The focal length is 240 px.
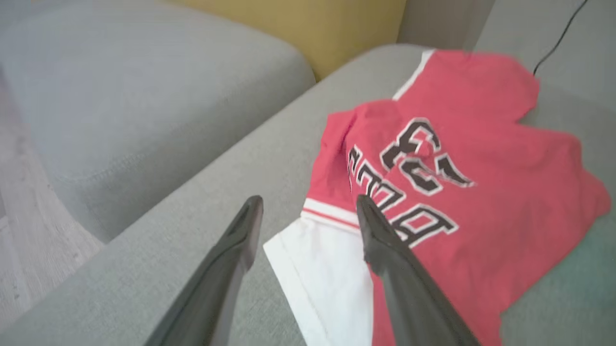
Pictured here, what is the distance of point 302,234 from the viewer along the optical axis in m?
0.230

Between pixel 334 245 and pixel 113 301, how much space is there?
0.213m

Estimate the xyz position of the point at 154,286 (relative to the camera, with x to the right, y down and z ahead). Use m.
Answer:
(-0.144, 0.097, 0.216)

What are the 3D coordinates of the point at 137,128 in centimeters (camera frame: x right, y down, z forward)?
(-30.6, -10.0, 41.5)

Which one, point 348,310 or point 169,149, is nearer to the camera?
point 348,310

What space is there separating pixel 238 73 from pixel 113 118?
0.263 m

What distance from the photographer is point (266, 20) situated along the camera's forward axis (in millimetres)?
616

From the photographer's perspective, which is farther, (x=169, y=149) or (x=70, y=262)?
(x=70, y=262)

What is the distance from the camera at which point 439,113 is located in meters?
0.308

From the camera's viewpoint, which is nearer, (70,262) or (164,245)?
(164,245)

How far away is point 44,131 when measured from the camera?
449 millimetres

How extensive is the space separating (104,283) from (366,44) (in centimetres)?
67.3

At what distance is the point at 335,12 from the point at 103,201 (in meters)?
0.572

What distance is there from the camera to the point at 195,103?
46.1cm

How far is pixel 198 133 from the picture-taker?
1.416 feet

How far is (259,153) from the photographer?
333 mm

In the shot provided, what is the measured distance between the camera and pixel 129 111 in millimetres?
441

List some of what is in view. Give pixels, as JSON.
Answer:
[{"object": "thin black cable", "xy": [560, 40]}]
